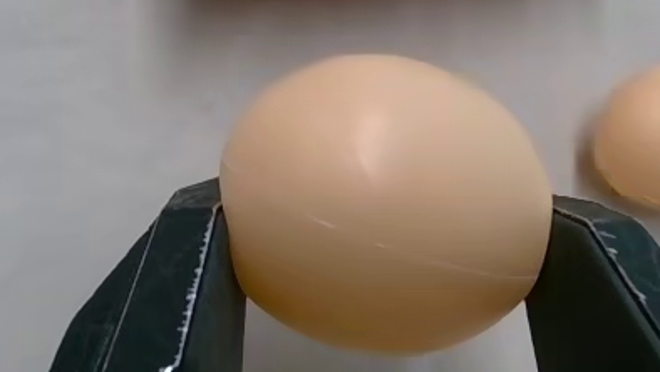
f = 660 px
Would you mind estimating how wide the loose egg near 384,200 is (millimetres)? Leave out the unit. 41
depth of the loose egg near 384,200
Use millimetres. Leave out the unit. 75
